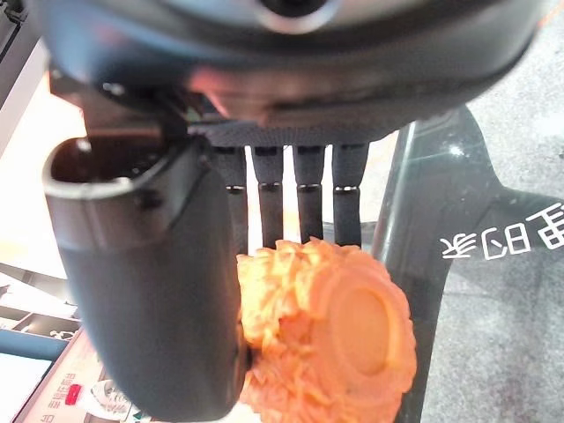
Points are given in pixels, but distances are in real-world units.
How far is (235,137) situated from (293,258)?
50 mm

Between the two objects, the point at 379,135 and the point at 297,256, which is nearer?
the point at 379,135

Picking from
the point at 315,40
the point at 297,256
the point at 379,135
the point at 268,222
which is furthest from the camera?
the point at 268,222

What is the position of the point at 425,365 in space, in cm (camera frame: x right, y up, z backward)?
(9.5, -9.6, -17.5)

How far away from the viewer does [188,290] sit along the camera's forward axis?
0.056 metres

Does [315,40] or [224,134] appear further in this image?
[224,134]

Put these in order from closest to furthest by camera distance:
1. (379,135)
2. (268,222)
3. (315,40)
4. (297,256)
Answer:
(315,40), (379,135), (297,256), (268,222)

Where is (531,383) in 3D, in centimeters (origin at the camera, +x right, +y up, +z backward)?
(13.0, -8.5, -13.4)

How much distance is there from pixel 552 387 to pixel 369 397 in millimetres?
116

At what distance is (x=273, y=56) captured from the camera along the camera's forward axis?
0.152ft

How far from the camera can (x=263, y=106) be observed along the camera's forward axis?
0.183ft

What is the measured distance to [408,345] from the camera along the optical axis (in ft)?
0.329

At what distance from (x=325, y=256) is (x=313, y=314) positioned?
0.077 ft

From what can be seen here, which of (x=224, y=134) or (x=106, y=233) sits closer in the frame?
(x=106, y=233)

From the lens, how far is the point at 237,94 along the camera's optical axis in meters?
0.053

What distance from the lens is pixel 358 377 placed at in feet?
0.288

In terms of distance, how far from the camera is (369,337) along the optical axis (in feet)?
0.307

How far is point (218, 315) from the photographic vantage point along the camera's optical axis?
0.063 meters

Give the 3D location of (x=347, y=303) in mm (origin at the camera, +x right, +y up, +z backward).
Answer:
(23, -29, -92)

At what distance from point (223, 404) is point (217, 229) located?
5.2 cm

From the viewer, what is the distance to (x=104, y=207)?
0.145 ft

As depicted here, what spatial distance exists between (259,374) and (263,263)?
3.9cm

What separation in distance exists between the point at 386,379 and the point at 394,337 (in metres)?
0.015
